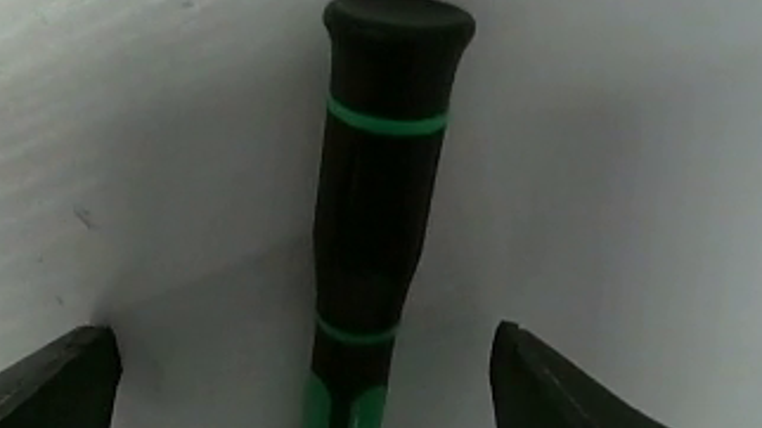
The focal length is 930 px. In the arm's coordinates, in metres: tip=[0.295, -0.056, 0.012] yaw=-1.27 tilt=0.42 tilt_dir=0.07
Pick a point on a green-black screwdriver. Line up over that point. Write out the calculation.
Green-black screwdriver: at (375, 235)
Where the gripper would land: (302, 351)
Offset right in the image ≈ 0.010 m
Offset up in the image ≈ 0.025 m
Image right, in the arm's axes = (cos(yaw), sin(yaw)) = (cos(-1.27), sin(-1.27)) = (0.296, -0.955)
Image up, in the arm's axes = (-sin(yaw), cos(yaw)) = (0.955, 0.296)
Move = offset right × image right + offset up × image up = 0.010 × (0.296, -0.955) + 0.025 × (0.955, 0.296) = (0.027, -0.002) m
Target = tip + move = (0.295, -0.056) + (0.027, -0.002) = (0.322, -0.058) m
Distance to move = √(0.027² + (-0.002)²) = 0.027 m
Already lined up (within 0.02 m)? 0.027 ≥ 0.02, so no
